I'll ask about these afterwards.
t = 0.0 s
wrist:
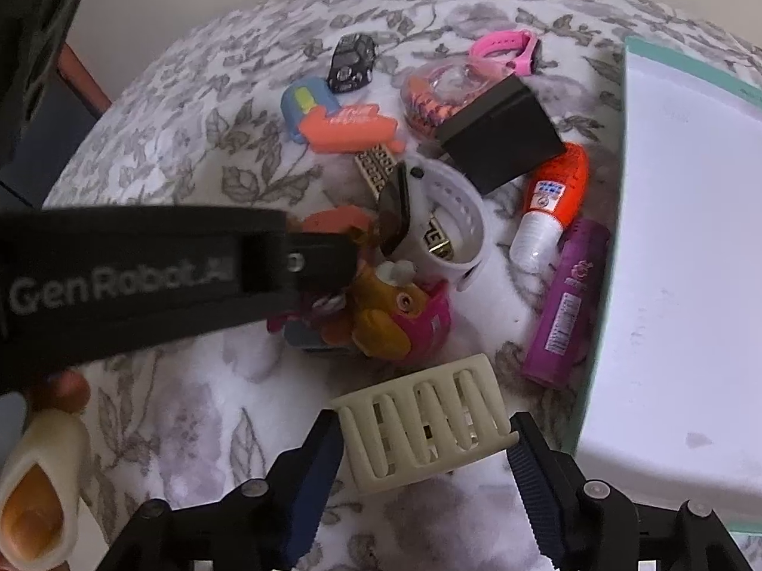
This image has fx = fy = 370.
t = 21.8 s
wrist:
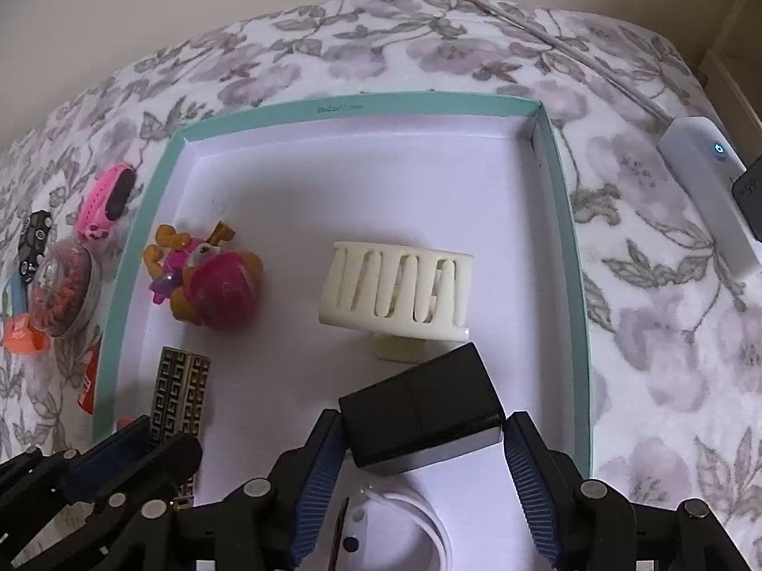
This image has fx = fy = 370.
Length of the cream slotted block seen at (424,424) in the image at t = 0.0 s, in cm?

~5.0 cm

